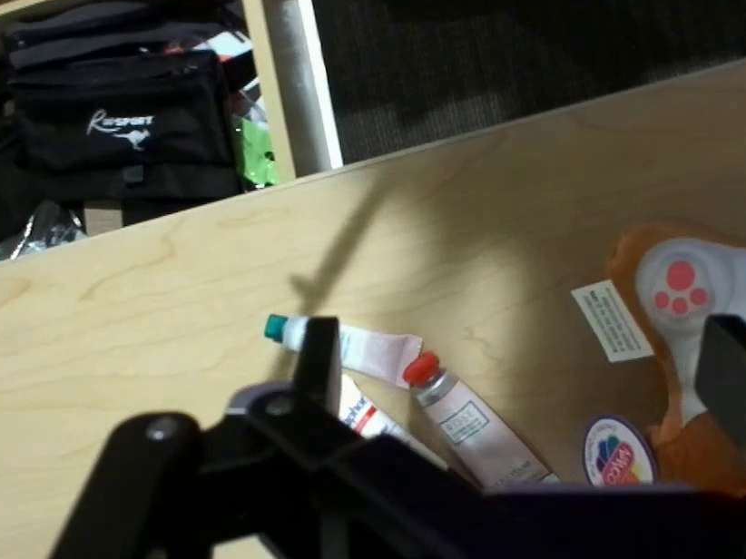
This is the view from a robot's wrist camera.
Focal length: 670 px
- Hey, how wide's the black pouch at (123, 118)? I need it in inches. Just the number.
= 4.1
- between the green cap and the black pouch at (123, 118) which is further from camera
= black pouch
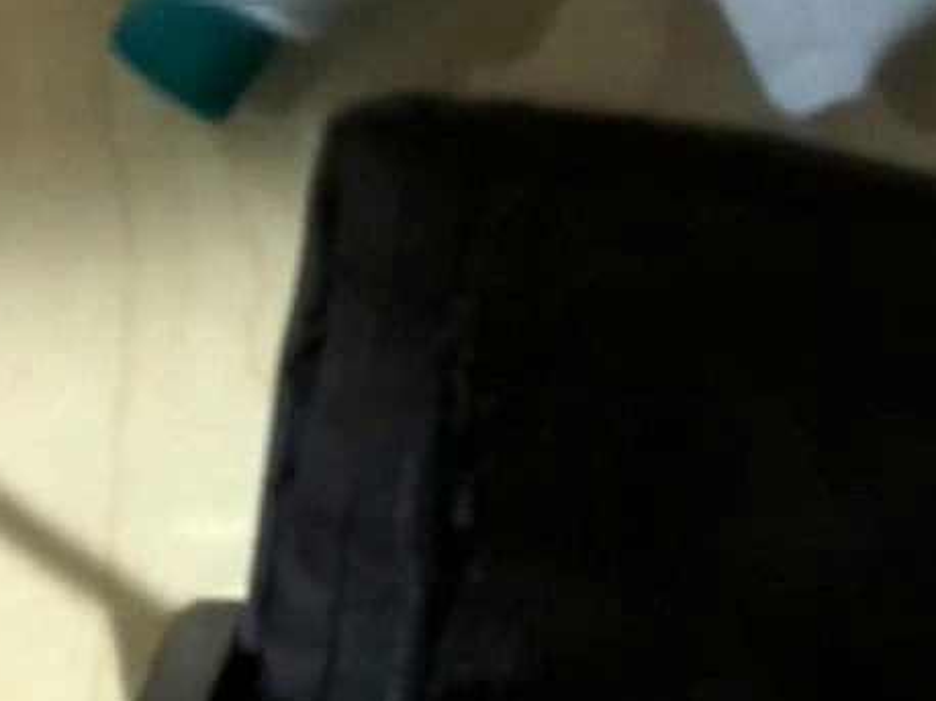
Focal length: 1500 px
- Hey, how wide's the green cap? I need it in inches. Just the number.
= 0.4
